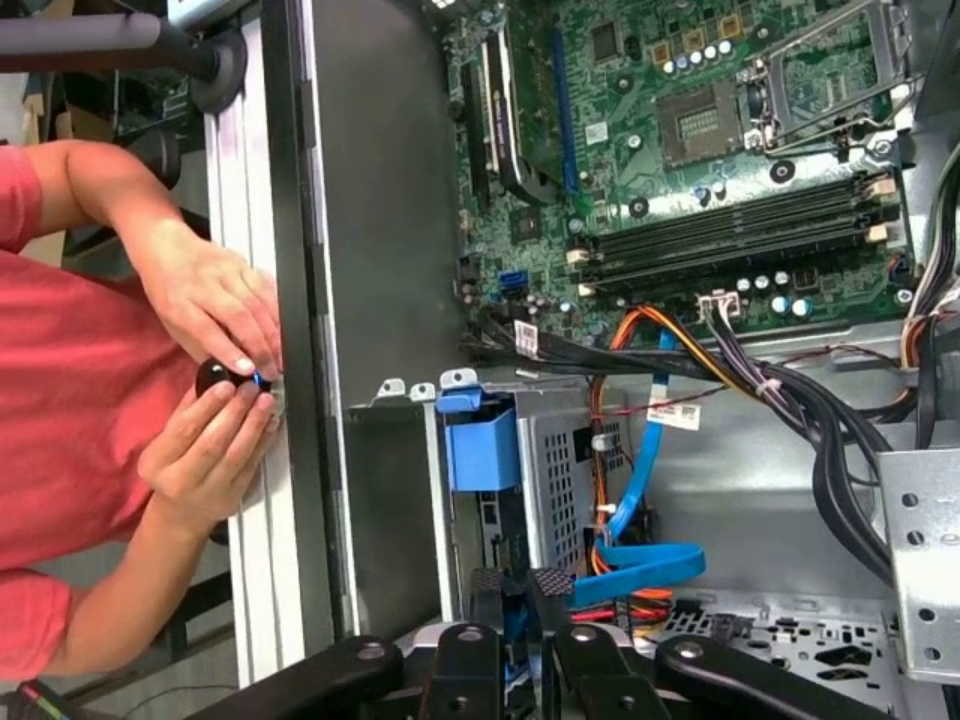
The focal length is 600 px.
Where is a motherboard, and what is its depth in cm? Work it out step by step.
Location: (632, 173)
Opposite edges: (458, 176), (895, 155)
Size in the image = √((895 − 458)² + (176 − 155)²) = 438 px
True size ≈ 24.8 cm
Distance from the camera = focal length × true size ÷ size in the image = 600 × 24.8 ÷ 438 = 34.0 cm
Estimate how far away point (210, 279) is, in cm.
50.6
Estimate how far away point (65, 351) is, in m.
0.64
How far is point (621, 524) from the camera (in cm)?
28.6
